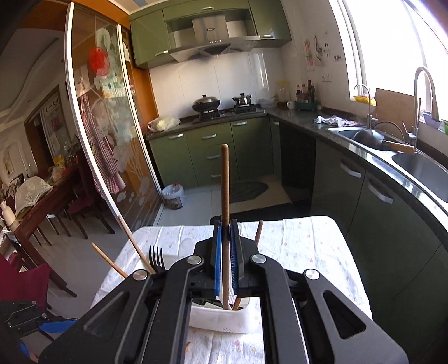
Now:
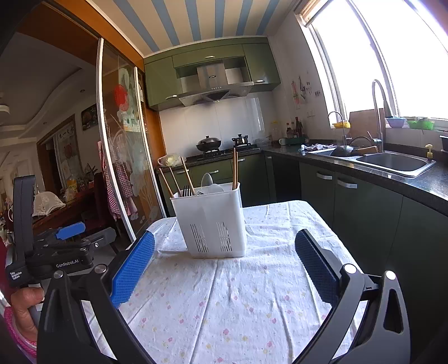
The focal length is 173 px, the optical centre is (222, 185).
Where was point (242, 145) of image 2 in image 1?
[244, 105]
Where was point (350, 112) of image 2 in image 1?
[377, 89]
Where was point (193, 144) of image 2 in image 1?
[188, 104]
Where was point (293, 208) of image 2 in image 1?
[318, 235]
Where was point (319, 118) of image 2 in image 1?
[336, 85]
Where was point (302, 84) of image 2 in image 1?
[318, 45]
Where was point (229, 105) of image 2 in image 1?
[230, 60]
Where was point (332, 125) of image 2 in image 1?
[353, 97]
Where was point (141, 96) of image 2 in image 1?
[127, 55]
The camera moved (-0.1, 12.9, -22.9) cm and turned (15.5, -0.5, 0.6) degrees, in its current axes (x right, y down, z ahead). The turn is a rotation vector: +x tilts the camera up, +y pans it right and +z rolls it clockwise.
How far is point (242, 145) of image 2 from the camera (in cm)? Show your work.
In image 1: (244, 105)
Lens distortion: too large to triangulate
Depth: about 218.8 cm
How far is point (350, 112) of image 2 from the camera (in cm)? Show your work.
In image 1: (377, 89)
Lens distortion: too large to triangulate
Depth: about 101.7 cm
